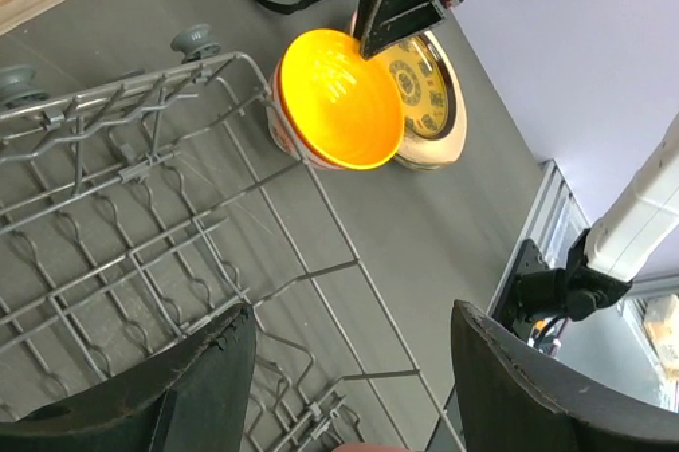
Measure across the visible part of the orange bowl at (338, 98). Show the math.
Actual size ≈ 12.5 cm
Opposite edges: (288, 50), (394, 155)
Size in pixels = √((394 - 288)² + (155 - 50)²) = 149 px
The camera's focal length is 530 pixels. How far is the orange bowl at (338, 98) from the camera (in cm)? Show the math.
Depth = focal length · actual size / size in pixels = 530 · 12.5 / 149 = 44.5 cm
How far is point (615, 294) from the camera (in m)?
0.605
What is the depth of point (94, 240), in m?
0.351
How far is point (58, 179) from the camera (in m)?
0.343
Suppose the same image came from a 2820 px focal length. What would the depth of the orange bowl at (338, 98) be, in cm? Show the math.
Depth = focal length · actual size / size in pixels = 2820 · 12.5 / 149 = 236.6 cm
